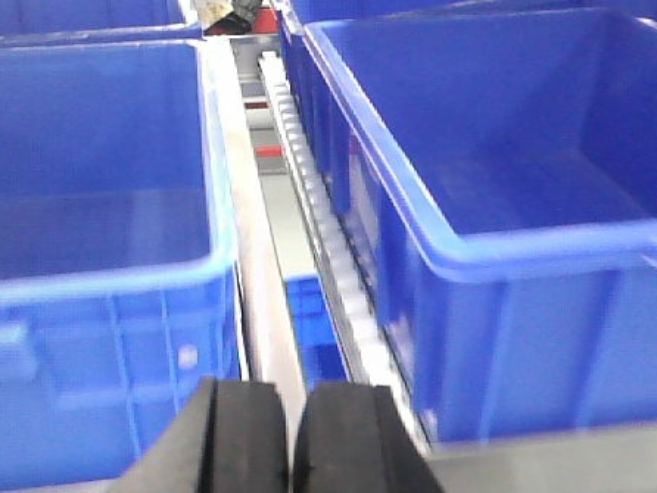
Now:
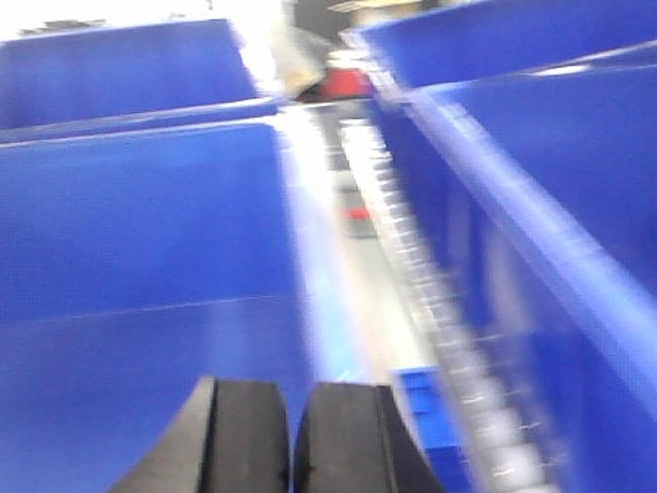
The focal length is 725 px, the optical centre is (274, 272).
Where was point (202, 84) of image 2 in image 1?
[133, 10]
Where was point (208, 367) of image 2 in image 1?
[133, 243]
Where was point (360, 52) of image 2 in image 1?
out of view
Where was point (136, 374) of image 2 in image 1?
[75, 242]
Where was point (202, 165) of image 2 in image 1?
[131, 76]
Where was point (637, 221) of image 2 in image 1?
[476, 140]
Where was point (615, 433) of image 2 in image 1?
[401, 259]
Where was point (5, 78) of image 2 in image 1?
out of view
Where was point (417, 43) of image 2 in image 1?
out of view
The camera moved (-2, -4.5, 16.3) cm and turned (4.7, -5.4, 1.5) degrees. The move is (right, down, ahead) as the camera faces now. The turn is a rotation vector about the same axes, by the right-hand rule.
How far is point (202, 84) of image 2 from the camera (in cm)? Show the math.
Match in image 1: (133, 10)
Lens distortion: small
With the camera's turn undone = (133, 10) rotated by (-4.7, 5.4, -1.5) degrees = (200, 81)
Parallax in y = 81 - 84 = -3 px, too small to triangulate
Depth ≈ 105.2 cm
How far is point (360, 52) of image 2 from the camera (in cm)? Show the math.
Match in image 1: out of view, so can't triangulate
Depth ≈ 82.7 cm
